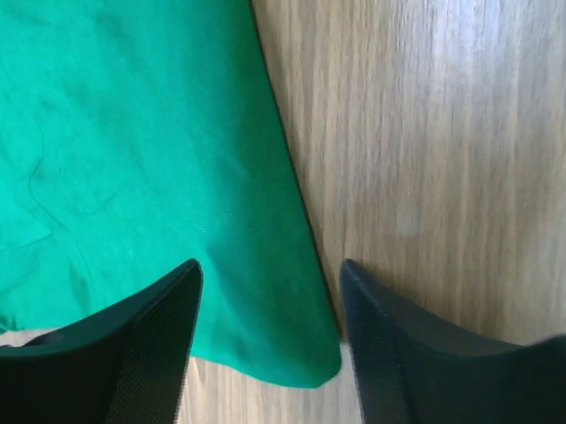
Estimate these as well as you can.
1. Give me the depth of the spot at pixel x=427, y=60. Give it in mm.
123 millimetres
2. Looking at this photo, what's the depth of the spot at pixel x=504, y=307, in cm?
12.1 centimetres
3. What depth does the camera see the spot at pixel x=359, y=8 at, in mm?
134 millimetres
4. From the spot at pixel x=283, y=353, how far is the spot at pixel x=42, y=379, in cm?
11.2 centimetres
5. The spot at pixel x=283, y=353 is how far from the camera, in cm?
15.3 centimetres
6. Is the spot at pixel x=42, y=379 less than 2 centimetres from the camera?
nope
